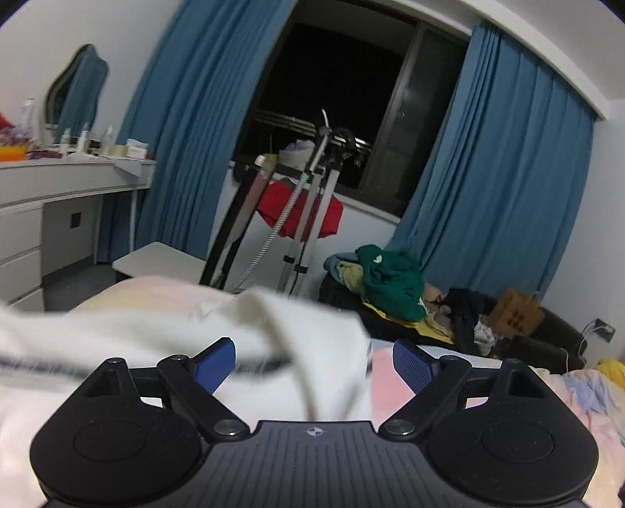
does the garment steamer stand at (x=308, y=203) sit closer to the lens than the surface at (x=530, y=263) does Yep.
How far does the camera sit from the green garment at (x=390, y=281) in m? Roughly is fine. Number only. 1.4
Depth-wise, which is further back, the surface at (x=107, y=89) or the surface at (x=167, y=126)? surface at (x=167, y=126)
Of the surface at (x=299, y=186) and the surface at (x=383, y=247), is the latter farther from the camera? Yep.
In three-dimensional space, how far apart are the green garment at (x=390, y=281) and the garment steamer stand at (x=308, y=203) in m? Roughly is fine. Number only. 0.5
Compute the depth of the surface at (x=231, y=73) in camera coordinates. In m, please. Roughly is fine. Number only. 1.4
What's the distance from my viewpoint to the surface at (x=494, y=281) in m? Roughly is fine. Number only. 1.8
